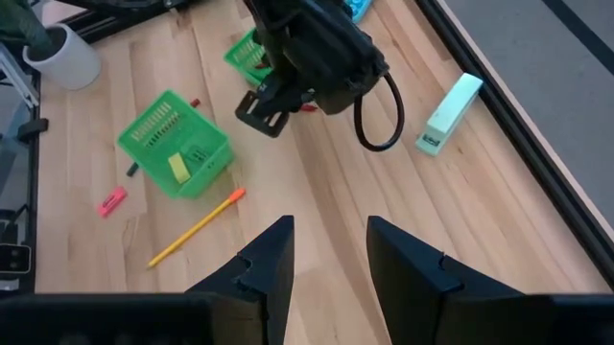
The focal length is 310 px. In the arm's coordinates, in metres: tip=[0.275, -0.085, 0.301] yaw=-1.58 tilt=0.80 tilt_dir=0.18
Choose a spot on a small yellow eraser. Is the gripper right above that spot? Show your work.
Small yellow eraser: at (176, 161)
Going straight down, the gripper lands at: (358, 288)
Error right in the picture ≈ -0.271 m
Error up in the picture ≈ 0.191 m
Picture right, in the arm's axes = (cos(yaw), sin(yaw)) = (cos(-1.58), sin(-1.58)) = (-0.009, -1.000)
Picture up, in the arm's axes = (-sin(yaw), cos(yaw)) = (1.000, -0.009)
Move = error right × picture right + error up × picture up = -0.271 × (-0.009, -1.000) + 0.191 × (1.000, -0.009) = (0.193, 0.269) m
New position = tip + move = (0.275, -0.085) + (0.193, 0.269) = (0.468, 0.184) m
Length of the move = √(0.193² + 0.269²) = 0.331 m
Lined up (within 0.02 m)? 0.331 ≥ 0.02, so no
